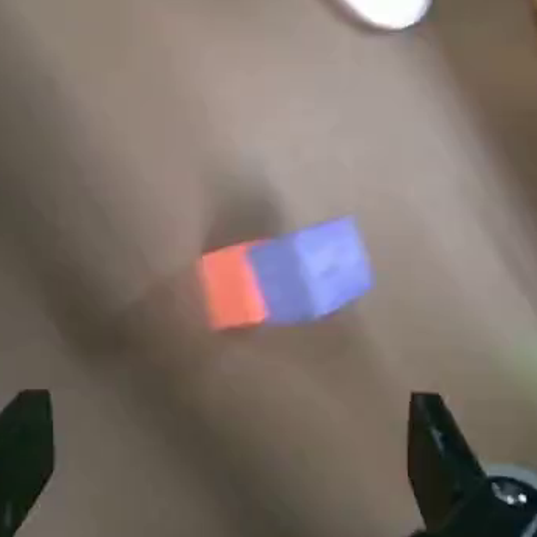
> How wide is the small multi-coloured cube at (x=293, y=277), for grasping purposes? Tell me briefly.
6.1 centimetres
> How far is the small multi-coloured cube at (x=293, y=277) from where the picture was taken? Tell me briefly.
Somewhere near 42.5 centimetres.
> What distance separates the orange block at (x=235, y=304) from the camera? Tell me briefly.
The depth is 47.5 centimetres.
